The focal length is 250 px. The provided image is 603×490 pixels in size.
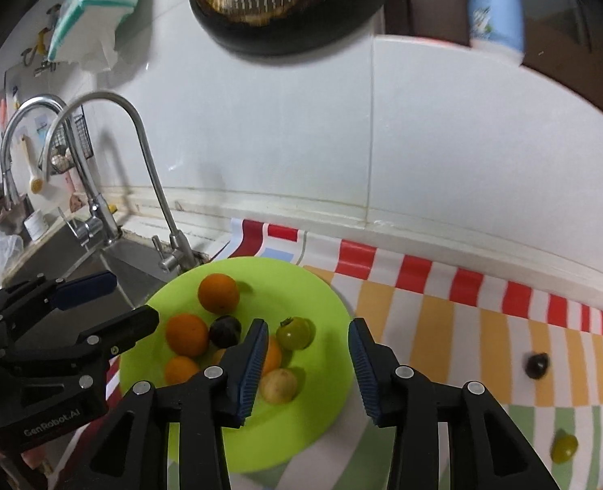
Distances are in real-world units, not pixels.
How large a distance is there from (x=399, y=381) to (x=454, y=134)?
0.216 meters

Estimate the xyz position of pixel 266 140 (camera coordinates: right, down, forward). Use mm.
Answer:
(-41, -122, 271)

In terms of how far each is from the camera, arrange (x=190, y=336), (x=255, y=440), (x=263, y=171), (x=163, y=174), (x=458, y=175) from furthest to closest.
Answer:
(x=163, y=174) > (x=263, y=171) > (x=458, y=175) > (x=190, y=336) > (x=255, y=440)

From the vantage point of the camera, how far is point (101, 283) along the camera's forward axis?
134 millimetres

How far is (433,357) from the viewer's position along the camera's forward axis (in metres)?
0.181

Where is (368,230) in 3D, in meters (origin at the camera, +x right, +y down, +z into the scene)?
(0.074, -0.017, 0.270)

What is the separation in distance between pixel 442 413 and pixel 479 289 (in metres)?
0.226

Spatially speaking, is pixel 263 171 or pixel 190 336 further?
pixel 263 171

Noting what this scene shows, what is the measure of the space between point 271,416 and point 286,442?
0.082 ft

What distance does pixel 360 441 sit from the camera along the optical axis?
0.134 meters

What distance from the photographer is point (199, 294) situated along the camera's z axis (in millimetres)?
220

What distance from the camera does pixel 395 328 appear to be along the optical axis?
0.212 metres

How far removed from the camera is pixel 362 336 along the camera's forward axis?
97mm

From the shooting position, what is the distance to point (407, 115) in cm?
19.4

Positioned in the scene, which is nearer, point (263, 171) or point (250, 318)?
point (250, 318)

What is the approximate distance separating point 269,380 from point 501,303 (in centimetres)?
25.7

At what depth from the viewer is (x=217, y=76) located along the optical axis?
0.238 m

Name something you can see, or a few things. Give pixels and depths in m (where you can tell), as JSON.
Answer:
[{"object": "small green-yellow fruit", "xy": [564, 447]}, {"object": "striped cloth", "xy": [446, 324], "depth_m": 0.207}, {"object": "plate", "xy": [328, 384], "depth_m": 0.161}, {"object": "tomato", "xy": [295, 333], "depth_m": 0.189}, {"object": "dark fruit", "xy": [536, 365]}]
